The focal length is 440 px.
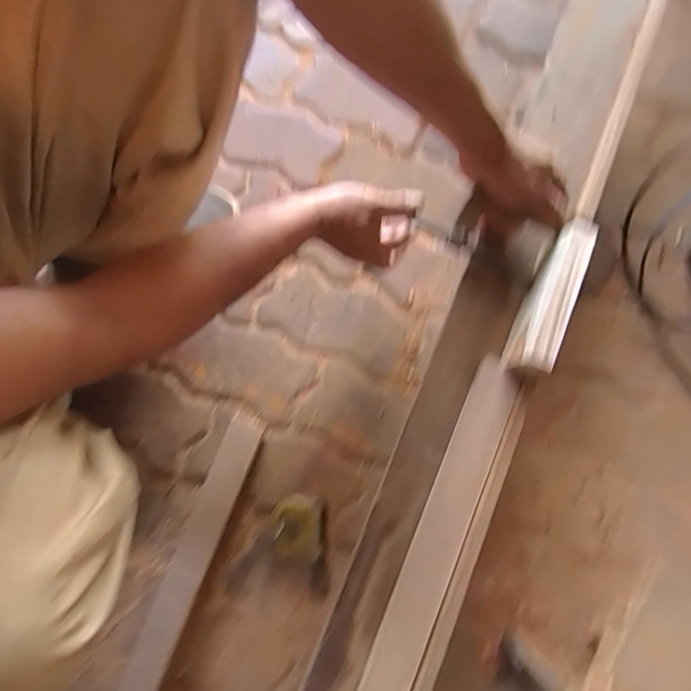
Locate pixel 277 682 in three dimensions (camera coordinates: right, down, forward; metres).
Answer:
(-0.085, 0.412, 0.542)

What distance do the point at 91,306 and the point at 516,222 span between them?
1.401ft

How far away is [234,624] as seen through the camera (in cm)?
55.4

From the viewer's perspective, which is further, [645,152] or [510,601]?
[645,152]

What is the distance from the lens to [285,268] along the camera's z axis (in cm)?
62.7

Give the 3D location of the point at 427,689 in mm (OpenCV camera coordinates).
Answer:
(75, 321, 418)

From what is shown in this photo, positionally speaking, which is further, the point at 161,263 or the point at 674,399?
the point at 674,399

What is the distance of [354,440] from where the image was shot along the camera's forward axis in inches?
23.34

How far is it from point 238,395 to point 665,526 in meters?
0.580

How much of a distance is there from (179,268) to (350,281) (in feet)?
0.949

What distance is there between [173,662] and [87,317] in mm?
481

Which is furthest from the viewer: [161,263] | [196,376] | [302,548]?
[196,376]

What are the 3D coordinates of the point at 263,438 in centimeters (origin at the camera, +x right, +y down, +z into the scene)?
(-11.1, 12.5, 59.3)

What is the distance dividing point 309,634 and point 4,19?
2.135 feet

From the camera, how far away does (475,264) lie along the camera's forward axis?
20.63 inches

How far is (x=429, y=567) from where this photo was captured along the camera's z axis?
445 mm

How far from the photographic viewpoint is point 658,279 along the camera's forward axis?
631 mm

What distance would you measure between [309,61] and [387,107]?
15.2 centimetres

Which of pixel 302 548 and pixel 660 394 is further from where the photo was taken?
pixel 660 394

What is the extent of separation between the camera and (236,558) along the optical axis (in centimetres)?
55.5

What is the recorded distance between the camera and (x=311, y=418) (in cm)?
59.7

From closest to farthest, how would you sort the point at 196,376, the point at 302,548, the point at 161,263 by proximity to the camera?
the point at 161,263, the point at 302,548, the point at 196,376

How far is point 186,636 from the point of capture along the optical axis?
1.836ft
